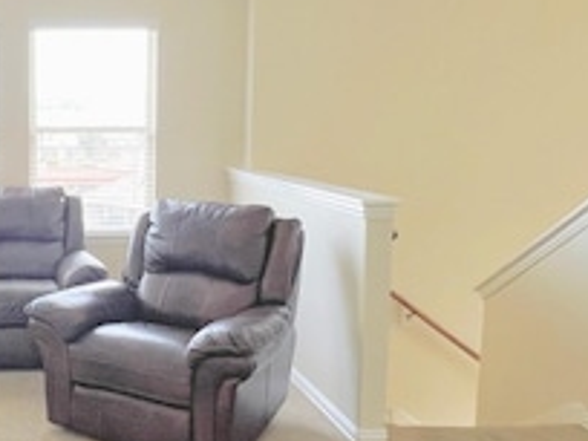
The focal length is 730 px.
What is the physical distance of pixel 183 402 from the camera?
3077mm

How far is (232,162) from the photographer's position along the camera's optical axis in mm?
5766

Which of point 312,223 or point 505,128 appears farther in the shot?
point 505,128

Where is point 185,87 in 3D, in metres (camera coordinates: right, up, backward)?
(-0.83, 1.01, -5.58)

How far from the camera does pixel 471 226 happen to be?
614cm

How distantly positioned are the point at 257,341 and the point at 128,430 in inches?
27.0

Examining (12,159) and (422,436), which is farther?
(12,159)

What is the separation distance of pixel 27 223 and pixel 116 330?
60.1 inches

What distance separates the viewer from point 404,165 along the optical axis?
19.5 feet

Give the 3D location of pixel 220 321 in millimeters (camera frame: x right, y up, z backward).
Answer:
(-352, -454, -3397)

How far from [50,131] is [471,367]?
11.9ft

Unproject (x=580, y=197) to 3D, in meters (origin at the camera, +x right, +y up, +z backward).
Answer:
(1.94, 0.18, -6.37)

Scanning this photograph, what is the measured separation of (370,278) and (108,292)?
1.22 metres

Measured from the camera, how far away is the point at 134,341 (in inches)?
126

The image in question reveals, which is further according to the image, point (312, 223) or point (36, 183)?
point (36, 183)

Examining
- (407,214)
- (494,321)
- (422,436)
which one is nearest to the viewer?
(422,436)

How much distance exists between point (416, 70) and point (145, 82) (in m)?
1.96

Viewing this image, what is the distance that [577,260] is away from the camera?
4.16 m

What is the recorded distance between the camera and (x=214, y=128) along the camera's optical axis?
570cm

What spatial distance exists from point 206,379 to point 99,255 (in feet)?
8.93

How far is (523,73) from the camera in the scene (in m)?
6.12

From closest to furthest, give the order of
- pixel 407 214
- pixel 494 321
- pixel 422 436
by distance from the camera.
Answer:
pixel 422 436 → pixel 494 321 → pixel 407 214

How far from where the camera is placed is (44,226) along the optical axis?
4.52 m
